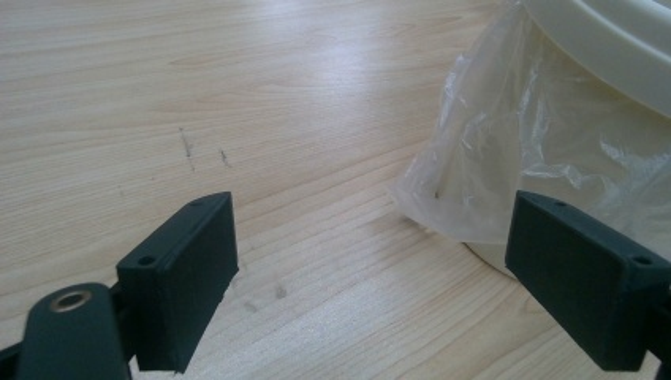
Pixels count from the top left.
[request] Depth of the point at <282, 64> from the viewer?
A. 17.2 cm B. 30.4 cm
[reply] B
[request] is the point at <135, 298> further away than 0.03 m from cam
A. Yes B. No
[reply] A
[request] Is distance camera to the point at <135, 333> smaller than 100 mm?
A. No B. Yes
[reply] B
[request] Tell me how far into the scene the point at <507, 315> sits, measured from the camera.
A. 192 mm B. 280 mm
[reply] A
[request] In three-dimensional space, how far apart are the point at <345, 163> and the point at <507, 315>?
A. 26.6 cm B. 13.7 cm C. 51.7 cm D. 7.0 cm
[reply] B
